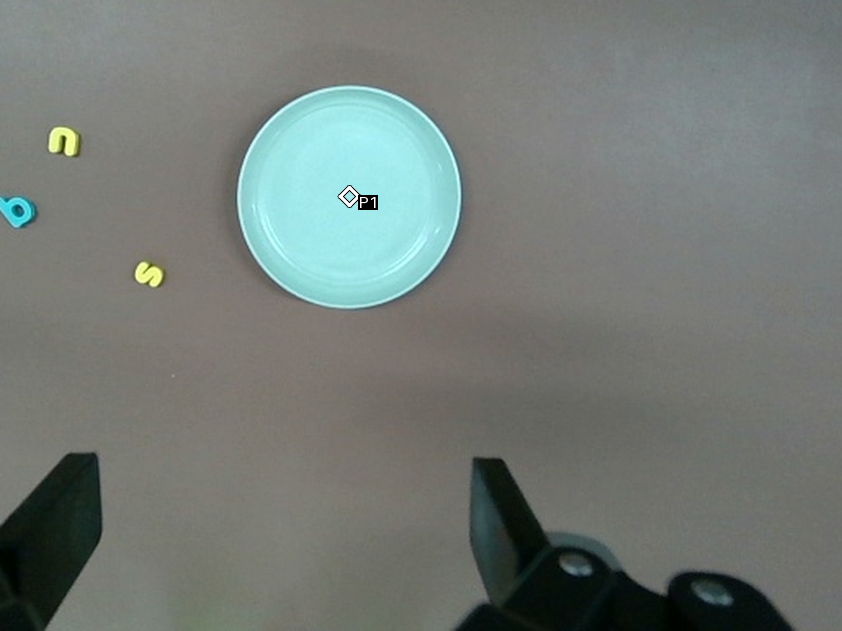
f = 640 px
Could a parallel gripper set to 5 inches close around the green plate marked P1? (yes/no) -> no
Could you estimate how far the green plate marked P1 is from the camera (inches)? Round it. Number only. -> 23
